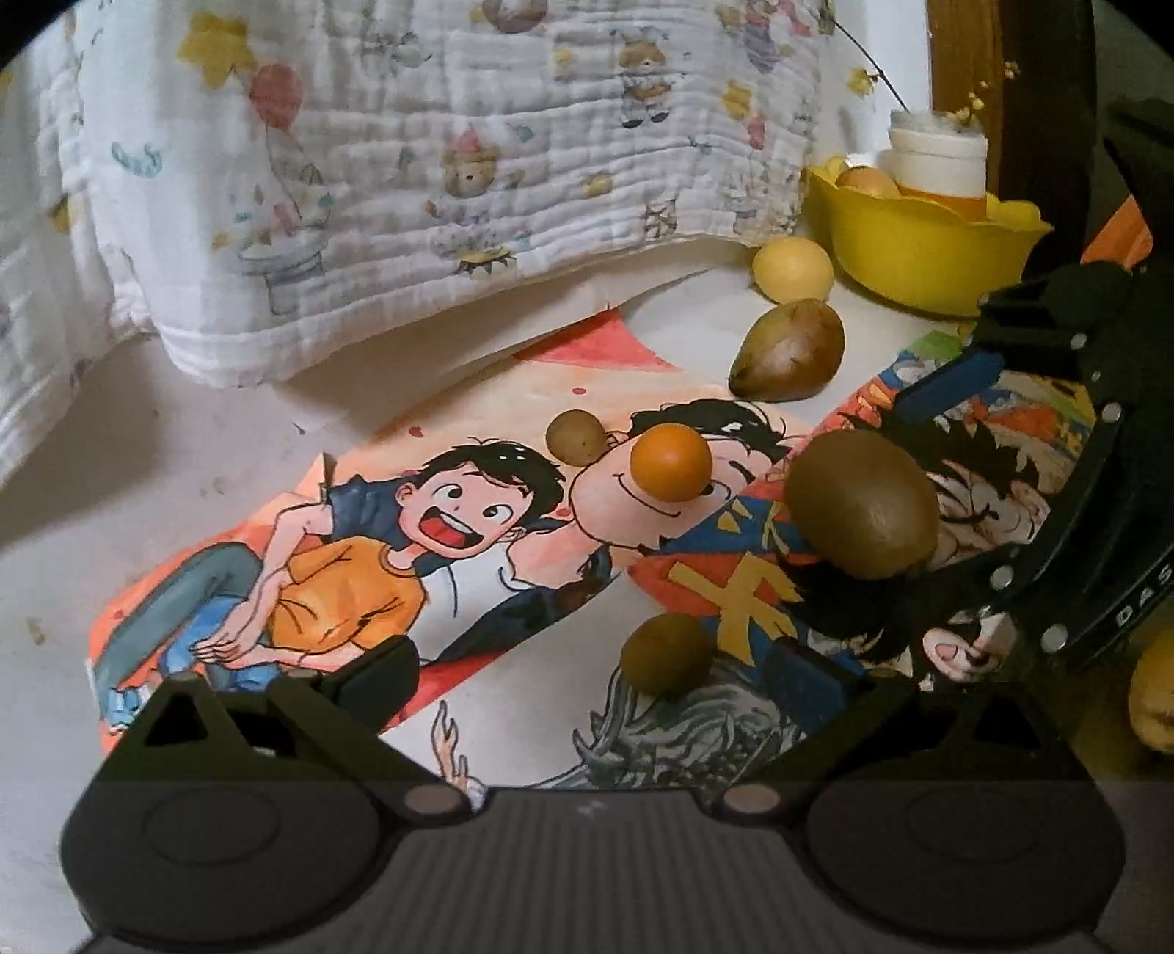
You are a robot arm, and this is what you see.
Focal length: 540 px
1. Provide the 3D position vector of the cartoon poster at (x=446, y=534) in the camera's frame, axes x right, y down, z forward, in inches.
(-2.6, 0.5, 9.3)
